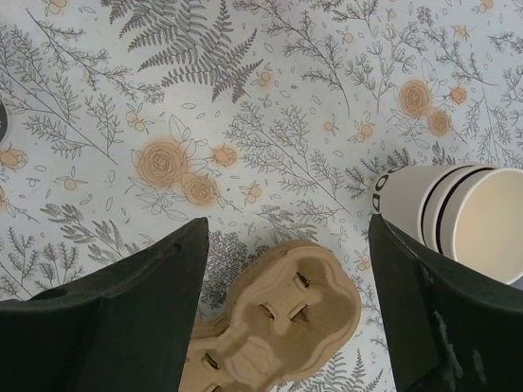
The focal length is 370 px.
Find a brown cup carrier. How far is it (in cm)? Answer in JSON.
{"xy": [274, 327], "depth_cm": 34.8}
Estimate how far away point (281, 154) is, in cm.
36.3
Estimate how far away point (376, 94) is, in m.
0.383
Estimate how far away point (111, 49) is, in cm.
31.2
